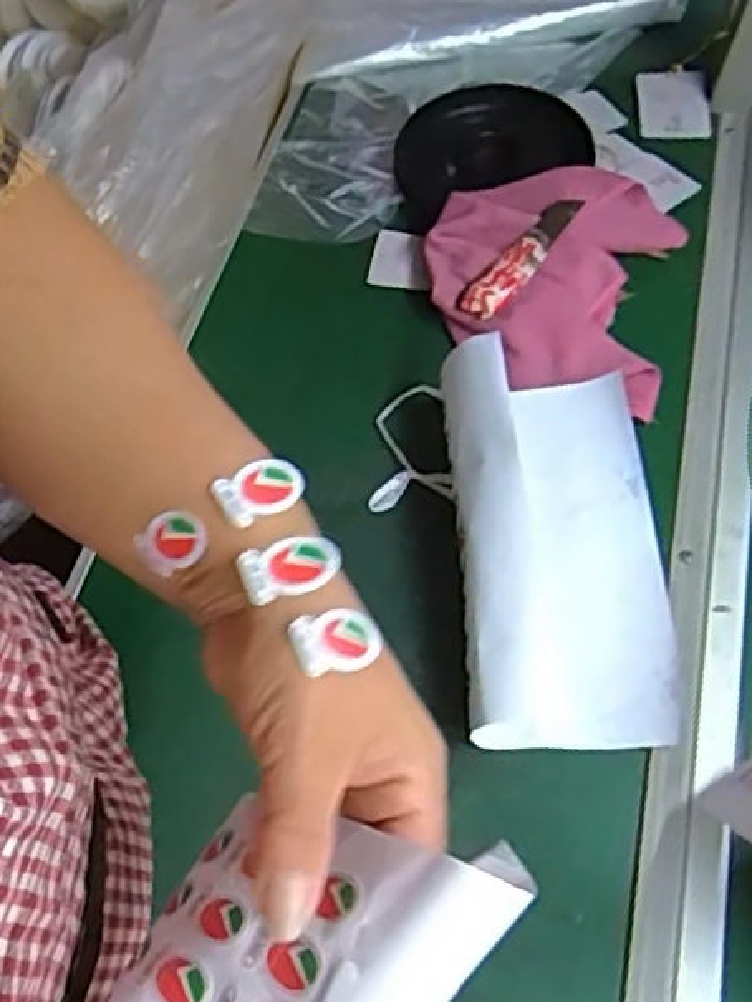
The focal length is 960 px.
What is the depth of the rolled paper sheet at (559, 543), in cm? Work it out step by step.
Edge pixels: (497, 334), (531, 750)
Physical size parallel to the image plane ≈ 23.1 cm
Size in pixels = sqrt((531 - 497)^2 + (750 - 334)^2) = 417 px
Depth = focal length * physical size / size in pixels = 960 * 23.1 / 417 = 53.2 cm
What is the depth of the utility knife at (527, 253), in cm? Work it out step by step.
Edge pixels: (466, 315), (581, 200)
Physical size parallel to the image plane ≈ 10.8 cm
Size in pixels = sqrt((581 - 466)^2 + (315 - 200)^2) = 163 px
Depth = focal length * physical size / size in pixels = 960 * 10.8 / 163 = 63.6 cm
